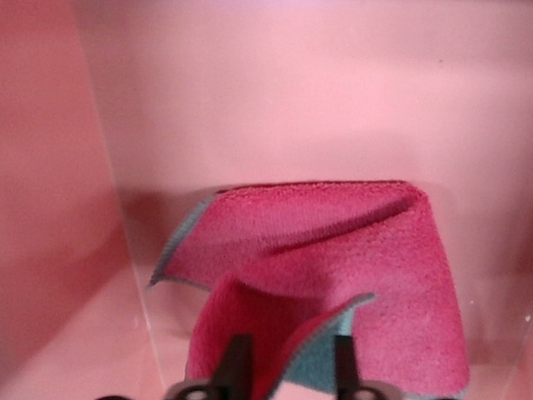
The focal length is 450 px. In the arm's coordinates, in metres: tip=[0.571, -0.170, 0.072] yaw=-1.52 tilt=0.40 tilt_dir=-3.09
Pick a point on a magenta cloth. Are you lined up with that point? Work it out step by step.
Magenta cloth: pixel (288, 255)
Spot straight below the gripper: (296, 342)
Gap right in the picture ≈ -0.004 m
Gap up in the picture ≈ 0.013 m
Picture right, in the arm's axes = (cos(yaw), sin(yaw)) = (cos(-1.52), sin(-1.52)) = (0.051, -0.999)
Picture up, in the arm's axes = (-sin(yaw), cos(yaw)) = (0.999, 0.051)
Move = gap right × picture right + gap up × picture up = -0.004 × (0.051, -0.999) + 0.013 × (0.999, 0.051) = (0.013, 0.005) m
New position = tip + move = (0.571, -0.170) + (0.013, 0.005) = (0.584, -0.165) m
Distance to move = √(0.013² + 0.005²) = 0.014 m
Lined up (within 0.02 m)? 0.014 < 0.02, so yes
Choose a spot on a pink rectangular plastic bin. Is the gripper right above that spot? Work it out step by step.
Pink rectangular plastic bin: pixel (126, 85)
Spot straight below the gripper: (296, 342)
Gap right in the picture ≈ -0.068 m
Gap up in the picture ≈ 0.083 m
Picture right, in the arm's axes = (cos(yaw), sin(yaw)) = (cos(-1.52), sin(-1.52)) = (0.051, -0.999)
Picture up, in the arm's axes = (-sin(yaw), cos(yaw)) = (0.999, 0.051)
Move = gap right × picture right + gap up × picture up = -0.068 × (0.051, -0.999) + 0.083 × (0.999, 0.051) = (0.079, 0.072) m
New position = tip + move = (0.571, -0.170) + (0.079, 0.072) = (0.650, -0.098) m
Distance to move = √(0.079² + 0.072²) = 0.107 m
Lined up (within 0.02 m)? 0.107 ≥ 0.02, so no
